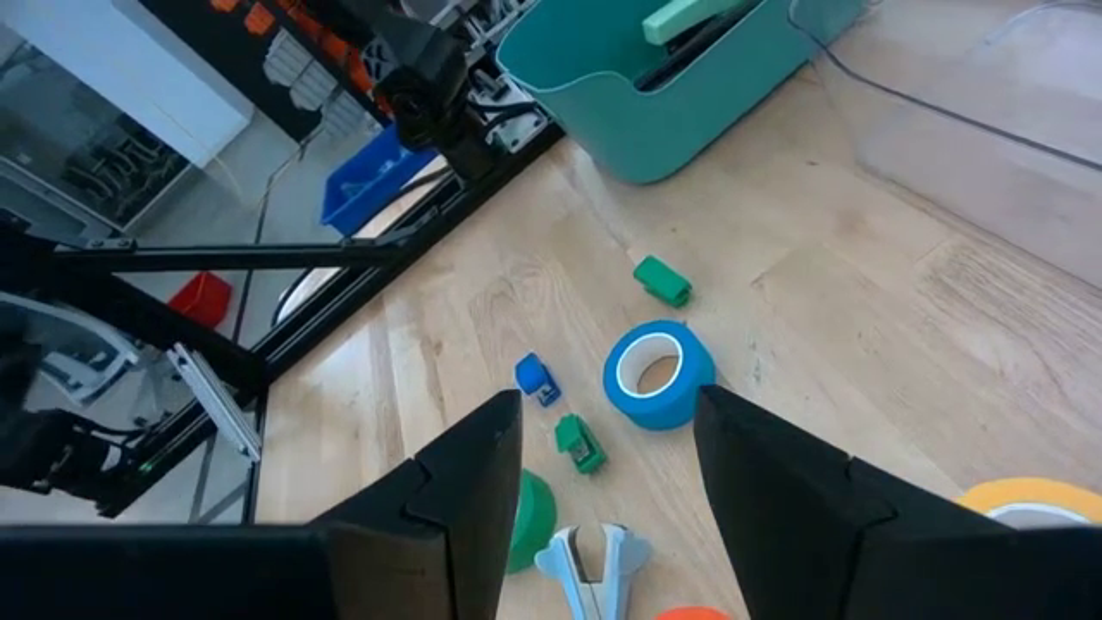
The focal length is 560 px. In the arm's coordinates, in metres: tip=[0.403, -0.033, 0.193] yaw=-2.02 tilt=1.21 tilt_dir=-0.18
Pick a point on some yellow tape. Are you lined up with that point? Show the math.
Yellow tape: pixel (1004, 493)
Where the gripper would land, going straight down: below the image
Gap right in the image ≈ 0.068 m
Gap up in the image ≈ 0.031 m
Image right, in the arm's axes = (cos(yaw), sin(yaw)) = (cos(-2.02), sin(-2.02)) = (-0.434, -0.901)
Image up, in the arm's axes = (-sin(yaw), cos(yaw)) = (0.901, -0.434)
Move = gap right × image right + gap up × image up = 0.068 × (-0.434, -0.901) + 0.031 × (0.901, -0.434) = (-0.002, -0.075) m
Target = tip + move = (0.403, -0.033) + (-0.002, -0.075) = (0.401, -0.108) m
Distance to move = √((-0.002)² + (-0.075)²) = 0.075 m
Lined up (within 0.02 m)? 0.075 ≥ 0.02, so no
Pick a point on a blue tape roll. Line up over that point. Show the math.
Blue tape roll: pixel (660, 410)
Where the gripper would land, going straight down: below the image
Gap right in the image ≈ -0.058 m
Gap up in the image ≈ 0.113 m
Image right, in the arm's axes = (cos(yaw), sin(yaw)) = (cos(-2.02), sin(-2.02)) = (-0.434, -0.901)
Image up, in the arm's axes = (-sin(yaw), cos(yaw)) = (0.901, -0.434)
Move = gap right × image right + gap up × image up = -0.058 × (-0.434, -0.901) + 0.113 × (0.901, -0.434) = (0.127, 0.003) m
Target = tip + move = (0.403, -0.033) + (0.127, 0.003) = (0.530, -0.030) m
Distance to move = √(0.127² + 0.003²) = 0.127 m
Lined up before the move (within 0.02 m)? 0.127 ≥ 0.02, so no
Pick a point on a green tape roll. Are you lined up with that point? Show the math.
Green tape roll: pixel (534, 526)
Where the gripper would land, going straight down: below the image
Gap right in the image ≈ -0.146 m
Gap up in the image ≈ 0.071 m
Image right, in the arm's axes = (cos(yaw), sin(yaw)) = (cos(-2.02), sin(-2.02)) = (-0.434, -0.901)
Image up, in the arm's axes = (-sin(yaw), cos(yaw)) = (0.901, -0.434)
Move = gap right × image right + gap up × image up = -0.146 × (-0.434, -0.901) + 0.071 × (0.901, -0.434) = (0.127, 0.101) m
Target = tip + move = (0.403, -0.033) + (0.127, 0.101) = (0.530, 0.068) m
Distance to move = √(0.127² + 0.101²) = 0.162 m
Lined up (within 0.02 m)? 0.162 ≥ 0.02, so no
